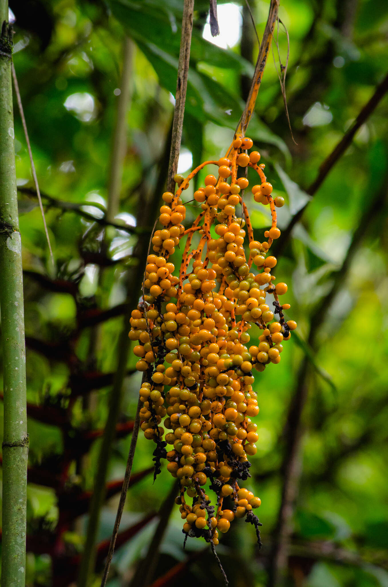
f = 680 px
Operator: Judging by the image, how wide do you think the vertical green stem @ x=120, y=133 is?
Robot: 0.016 m
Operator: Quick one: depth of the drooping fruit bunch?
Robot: 0.504 m
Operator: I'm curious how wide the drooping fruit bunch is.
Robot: 0.113 m
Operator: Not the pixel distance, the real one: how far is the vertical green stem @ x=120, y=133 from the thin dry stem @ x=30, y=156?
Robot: 0.460 m
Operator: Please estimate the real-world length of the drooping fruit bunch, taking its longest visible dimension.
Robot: 0.294 m
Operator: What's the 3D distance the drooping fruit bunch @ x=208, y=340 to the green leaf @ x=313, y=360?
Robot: 0.225 m
